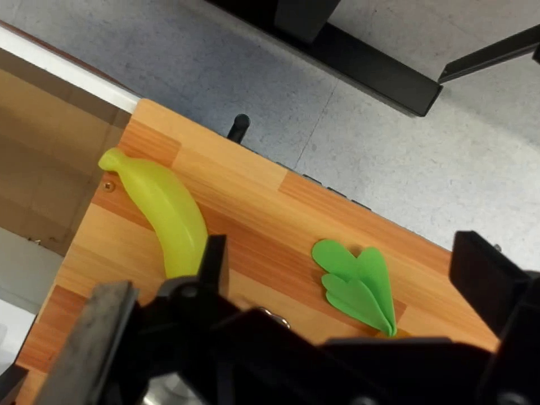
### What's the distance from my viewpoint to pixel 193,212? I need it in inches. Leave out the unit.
9.9

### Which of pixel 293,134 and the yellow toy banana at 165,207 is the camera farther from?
pixel 293,134

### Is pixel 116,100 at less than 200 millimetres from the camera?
No.

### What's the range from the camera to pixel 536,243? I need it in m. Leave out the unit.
0.875

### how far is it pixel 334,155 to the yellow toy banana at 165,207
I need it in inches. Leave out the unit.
24.8

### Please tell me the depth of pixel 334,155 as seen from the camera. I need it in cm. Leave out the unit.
83.3

